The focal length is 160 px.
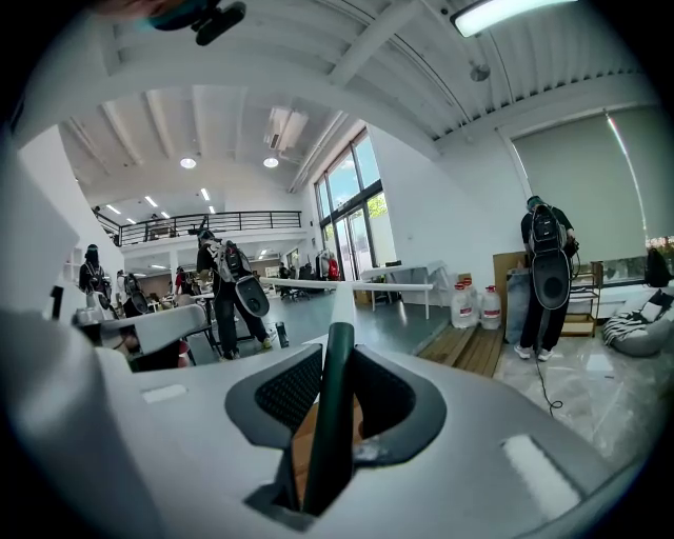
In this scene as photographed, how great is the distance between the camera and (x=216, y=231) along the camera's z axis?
15.603 feet

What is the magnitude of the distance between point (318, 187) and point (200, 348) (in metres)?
6.18

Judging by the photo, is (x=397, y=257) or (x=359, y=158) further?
(x=359, y=158)

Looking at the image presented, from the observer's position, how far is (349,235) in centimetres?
468.6

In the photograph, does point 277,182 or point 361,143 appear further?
point 277,182

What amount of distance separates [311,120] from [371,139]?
2.27m

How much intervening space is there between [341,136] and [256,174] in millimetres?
4111

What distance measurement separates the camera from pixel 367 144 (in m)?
3.51

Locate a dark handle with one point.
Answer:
(330, 405)

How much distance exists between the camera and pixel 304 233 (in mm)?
6790

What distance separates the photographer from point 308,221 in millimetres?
6398

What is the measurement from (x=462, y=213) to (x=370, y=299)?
88.13 inches

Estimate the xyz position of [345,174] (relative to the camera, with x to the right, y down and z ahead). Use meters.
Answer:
(0.205, -2.791, 4.438)

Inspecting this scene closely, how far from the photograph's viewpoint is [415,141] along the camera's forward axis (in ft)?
5.40

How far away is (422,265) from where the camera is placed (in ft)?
5.96

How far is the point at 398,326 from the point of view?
188.6 centimetres

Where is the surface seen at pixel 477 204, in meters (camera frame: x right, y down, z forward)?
(1.925, -0.844, 1.701)

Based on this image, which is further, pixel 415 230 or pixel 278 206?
pixel 278 206

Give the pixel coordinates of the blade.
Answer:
(348, 284)
